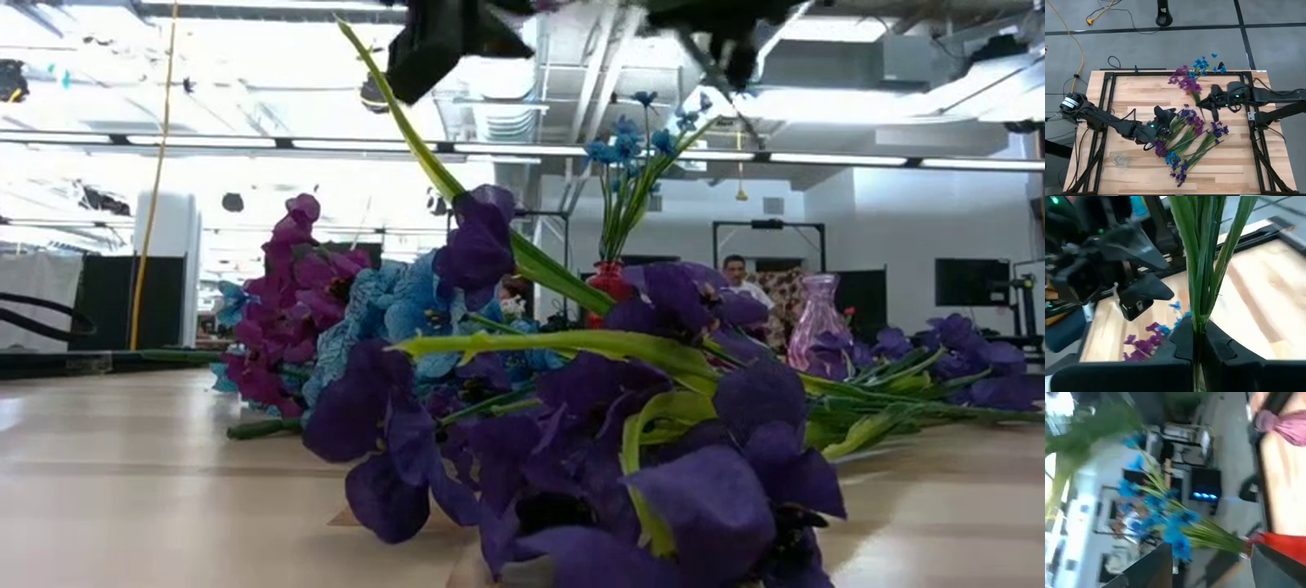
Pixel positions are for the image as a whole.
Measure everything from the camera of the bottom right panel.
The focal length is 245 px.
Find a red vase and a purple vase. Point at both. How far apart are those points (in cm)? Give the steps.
Red vase: pixel (1289, 548), depth ~ 36.9 cm
Purple vase: pixel (1292, 426), depth ~ 40.5 cm
Gap across the image ~ 20.0 cm
Depth gap = 40.5 - 36.9 = 3.6 cm
Straight-line distance = sqrt(gap across the image**2 + depth gap**2) = sqrt(20.0**2 + 3.6**2) = 20.3 cm
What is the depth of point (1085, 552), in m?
4.134
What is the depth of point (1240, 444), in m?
3.130
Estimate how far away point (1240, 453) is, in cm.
309.7
